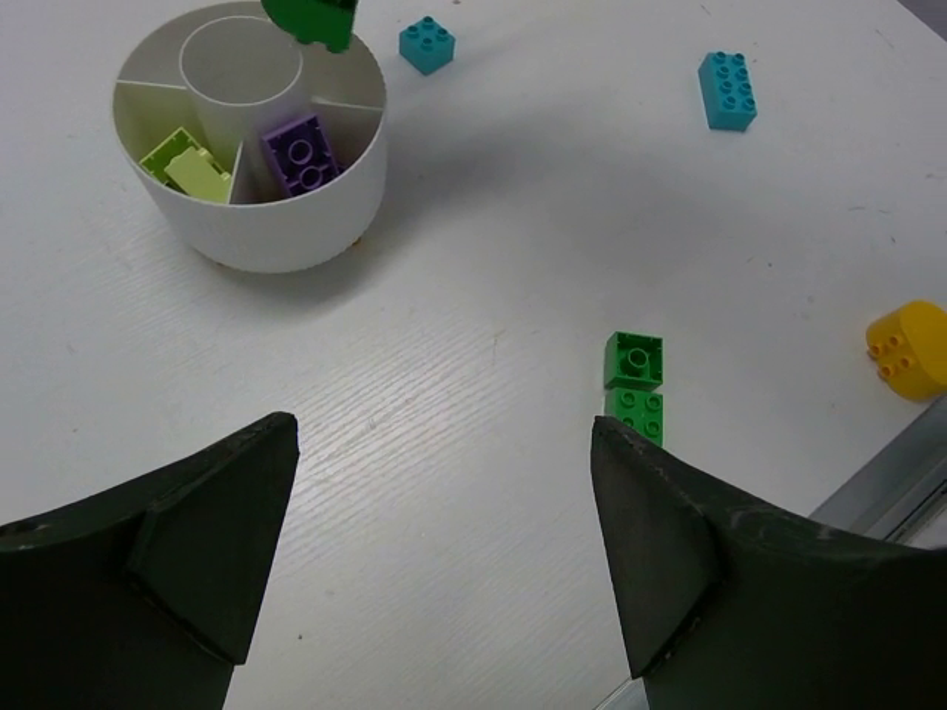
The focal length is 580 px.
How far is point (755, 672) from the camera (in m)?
0.067
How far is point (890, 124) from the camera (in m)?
0.497
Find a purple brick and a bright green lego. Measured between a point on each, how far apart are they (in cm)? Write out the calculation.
Purple brick: at (298, 148), depth ≈ 31.3 cm
Bright green lego: at (632, 355), depth ≈ 37.7 cm
Difference in the image plane ≈ 22.8 cm
Depth difference = 37.7 - 31.3 = 6.4 cm
Distance = sqrt(difference in the image plane^2 + depth difference^2) = sqrt(22.8^2 + 6.4^2) = 23.7 cm
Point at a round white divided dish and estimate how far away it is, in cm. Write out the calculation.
Position in the image: (218, 74)
Edges: (119, 137), (383, 137)
Apparent span = 383 - 119 = 264 px
Actual span ≈ 14.2 cm
Depth = focal length * actual span / apparent span = 580 * 14.2 / 264 = 31.2 cm
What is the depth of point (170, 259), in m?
0.382
